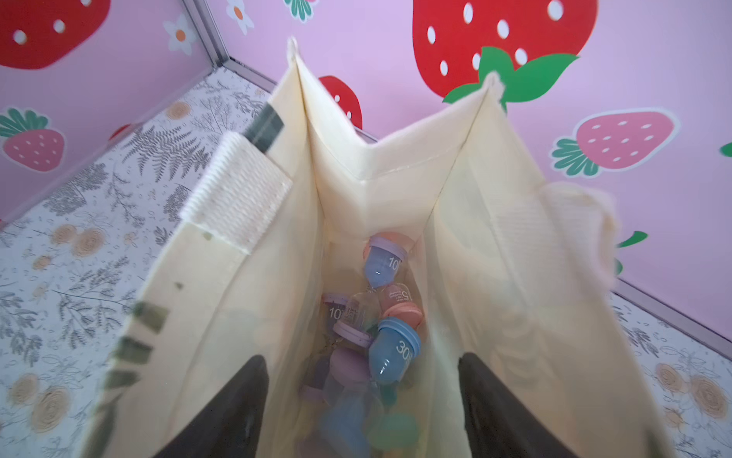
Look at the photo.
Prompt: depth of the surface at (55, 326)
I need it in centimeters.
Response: 30.8

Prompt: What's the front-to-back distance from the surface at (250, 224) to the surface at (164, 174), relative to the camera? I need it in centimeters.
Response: 29.3

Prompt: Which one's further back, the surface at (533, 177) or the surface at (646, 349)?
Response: surface at (646, 349)

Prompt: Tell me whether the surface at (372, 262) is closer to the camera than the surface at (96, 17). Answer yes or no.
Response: Yes.

